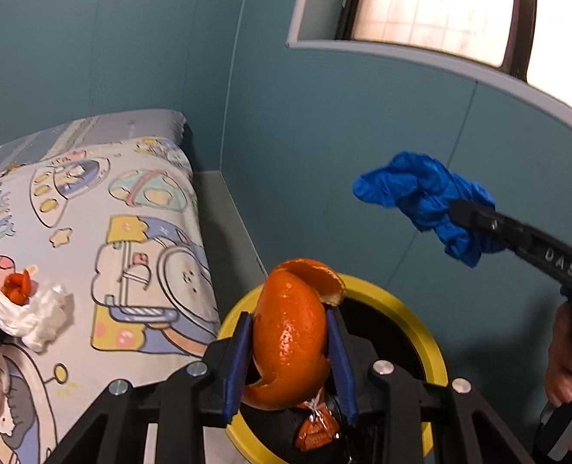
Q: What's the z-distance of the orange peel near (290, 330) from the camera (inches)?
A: 3.9
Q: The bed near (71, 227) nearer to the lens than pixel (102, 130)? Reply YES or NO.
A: YES
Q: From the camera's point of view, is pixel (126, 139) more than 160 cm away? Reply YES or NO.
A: NO
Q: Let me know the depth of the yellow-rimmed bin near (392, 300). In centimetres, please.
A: 33.2
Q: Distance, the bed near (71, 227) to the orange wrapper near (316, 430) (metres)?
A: 0.560
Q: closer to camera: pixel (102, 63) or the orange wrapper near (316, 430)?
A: orange wrapper near (316, 430)
